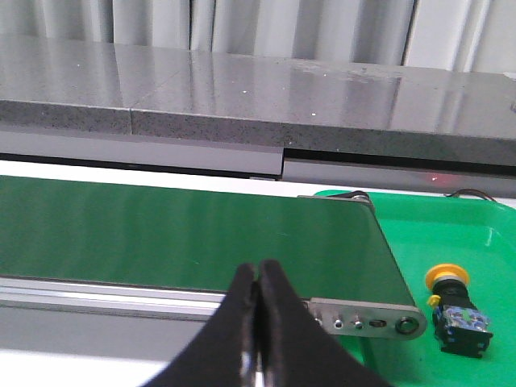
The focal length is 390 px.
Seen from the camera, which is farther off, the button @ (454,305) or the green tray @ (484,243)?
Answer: green tray
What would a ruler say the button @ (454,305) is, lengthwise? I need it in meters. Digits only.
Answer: 0.083
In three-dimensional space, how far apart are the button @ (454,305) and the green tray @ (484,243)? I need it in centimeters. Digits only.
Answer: 18.4
